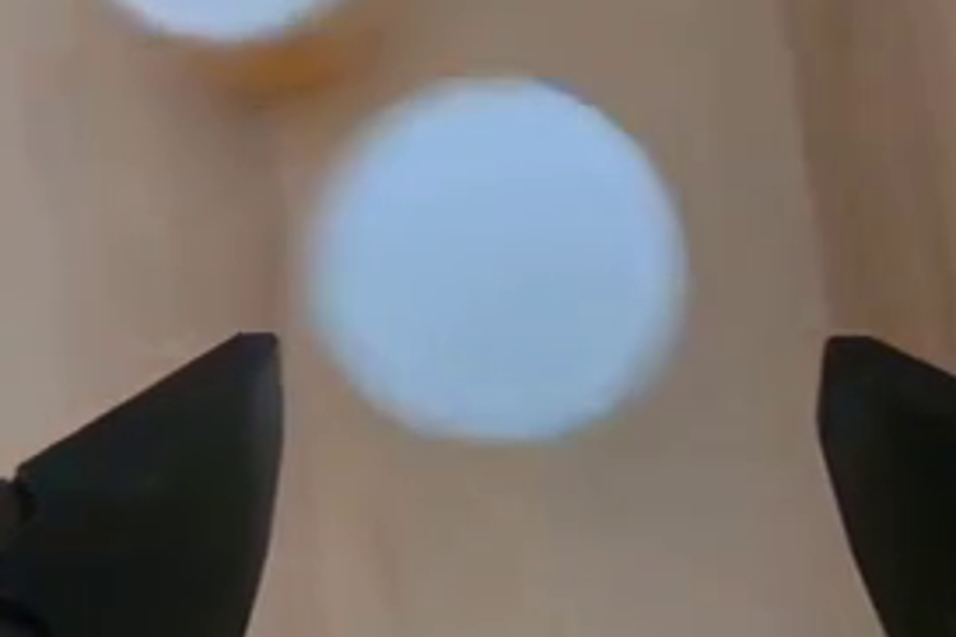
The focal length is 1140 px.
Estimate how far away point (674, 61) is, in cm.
23.7
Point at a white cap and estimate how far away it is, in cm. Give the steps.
Position in the image: (492, 229)
Edges: (309, 260), (684, 260)
Span in the image = 684 - 309 = 375 px
Real span ~ 4.5 cm
Depth = focal length * real span / span in the image = 1140 * 4.5 / 375 = 13.7 cm
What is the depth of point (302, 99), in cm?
23.1
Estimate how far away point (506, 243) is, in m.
0.14
